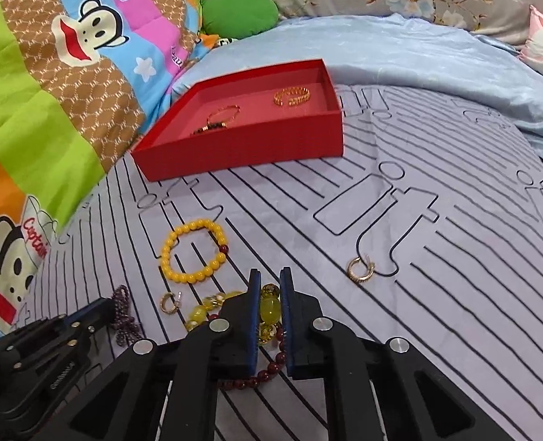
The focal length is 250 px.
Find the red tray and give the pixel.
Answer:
(250, 147)

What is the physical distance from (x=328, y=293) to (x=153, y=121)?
497 mm

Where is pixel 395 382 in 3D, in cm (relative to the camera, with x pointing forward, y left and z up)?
(4.9, -3.3, -4.3)

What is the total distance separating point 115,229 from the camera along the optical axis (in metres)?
0.247

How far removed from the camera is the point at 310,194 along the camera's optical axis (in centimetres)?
21.3

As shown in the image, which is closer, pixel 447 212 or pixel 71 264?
pixel 447 212

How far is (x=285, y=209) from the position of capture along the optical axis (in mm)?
209

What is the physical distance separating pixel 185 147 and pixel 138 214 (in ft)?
0.301

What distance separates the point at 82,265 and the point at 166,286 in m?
0.136

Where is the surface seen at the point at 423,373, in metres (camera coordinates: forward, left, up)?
(0.049, -0.042, -0.042)

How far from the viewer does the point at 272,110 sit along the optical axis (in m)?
0.343

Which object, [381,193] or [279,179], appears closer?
[381,193]

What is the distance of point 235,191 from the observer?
0.779ft

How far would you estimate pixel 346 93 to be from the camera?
340mm

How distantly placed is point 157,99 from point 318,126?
1.379 feet

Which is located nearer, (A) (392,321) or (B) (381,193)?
(A) (392,321)

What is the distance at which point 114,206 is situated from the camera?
0.907ft

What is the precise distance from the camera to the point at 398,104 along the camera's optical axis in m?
0.292

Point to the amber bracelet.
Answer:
(194, 251)
